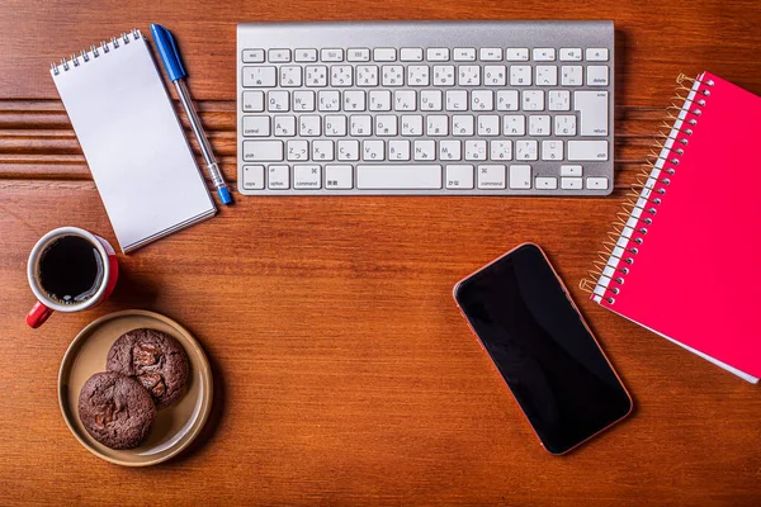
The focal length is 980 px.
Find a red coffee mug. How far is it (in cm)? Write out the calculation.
Pixel: (53, 304)
Edge pixels: (27, 314), (109, 243)
Span in pixels = sqrt((109 - 27)**2 + (314 - 243)**2) = 108 px
Physical span ~ 7.8 cm
Distance = focal length * physical span / span in pixels = 980 * 7.8 / 108 = 70.8 cm
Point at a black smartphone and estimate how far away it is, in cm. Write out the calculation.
Pixel: (543, 347)
Edge pixels: (490, 264), (596, 434)
Span in pixels = sqrt((596 - 490)**2 + (434 - 264)**2) = 200 px
Physical span ~ 14.9 cm
Distance = focal length * physical span / span in pixels = 980 * 14.9 / 200 = 73.0 cm
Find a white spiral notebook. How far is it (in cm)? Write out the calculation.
Pixel: (132, 141)
Edge pixels: (94, 47), (170, 232)
Span in pixels = sqrt((170 - 94)**2 + (232 - 47)**2) = 200 px
Physical span ~ 15.0 cm
Distance = focal length * physical span / span in pixels = 980 * 15.0 / 200 = 73.5 cm
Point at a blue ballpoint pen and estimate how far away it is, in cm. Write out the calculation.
Pixel: (185, 99)
Edge pixels: (156, 24), (227, 203)
Span in pixels = sqrt((227 - 156)**2 + (203 - 24)**2) = 193 px
Physical span ~ 14.4 cm
Distance = focal length * physical span / span in pixels = 980 * 14.4 / 193 = 73.1 cm
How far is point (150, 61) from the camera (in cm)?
74.0
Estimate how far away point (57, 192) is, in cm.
74.4
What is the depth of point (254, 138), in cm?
73.3
